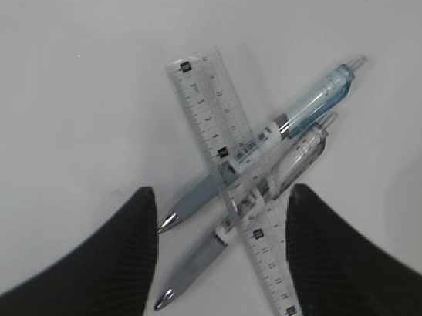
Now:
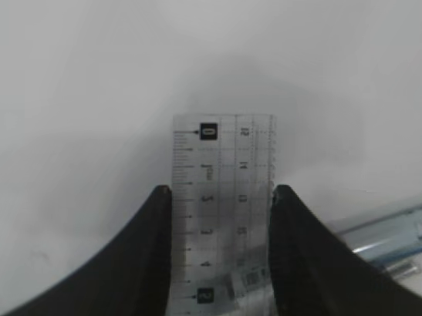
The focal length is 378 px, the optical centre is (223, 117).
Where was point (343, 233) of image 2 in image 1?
[286, 111]
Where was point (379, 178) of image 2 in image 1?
[292, 72]
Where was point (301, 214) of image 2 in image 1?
on the gripper
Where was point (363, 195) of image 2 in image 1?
[287, 85]
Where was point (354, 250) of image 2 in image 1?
[293, 117]
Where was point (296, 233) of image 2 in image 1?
on the gripper
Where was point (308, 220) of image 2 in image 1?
on the gripper
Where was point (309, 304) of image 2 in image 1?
on the gripper
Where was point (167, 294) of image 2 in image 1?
on the gripper
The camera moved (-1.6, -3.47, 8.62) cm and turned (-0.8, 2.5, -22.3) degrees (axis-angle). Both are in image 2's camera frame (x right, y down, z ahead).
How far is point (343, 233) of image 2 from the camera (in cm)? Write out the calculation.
Same point in image 1: (286, 111)
Lens distortion: small
Corrected for the turn = (286, 111) rotated by (0.8, -2.5, 22.3) degrees = (268, 127)
Shift in y = 127 − 233 = -106 px
Pixels from centre = 127 − 117 = 10 px
Depth = (focal length × move down − pixels from centre × move ahead) ÷ shift = (378 × (-3.47) − 10 × 8.62) ÷ (-106) = (-1311.66 − 86.2) ÷ (-106) = -1397.86 ÷ (-106) = 13.2 cm
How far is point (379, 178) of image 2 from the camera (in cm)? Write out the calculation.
Same point in image 1: (292, 72)
Lens distortion: small
Corrected for the turn = (292, 72) rotated by (0.8, -2.5, 22.3) degrees = (288, 93)
Shift in x = 288 − 379 = -91 px
Pixels from centre = 288 − 223 = 65 px
Depth = (focal length × move right − pixels from centre × move ahead) ÷ shift = (378 × (-1.6) − 65 × 8.62) ÷ (-91) = (-604.8 − 560.3) ÷ (-91) = -1165.1 ÷ (-91) = 12.8 cm
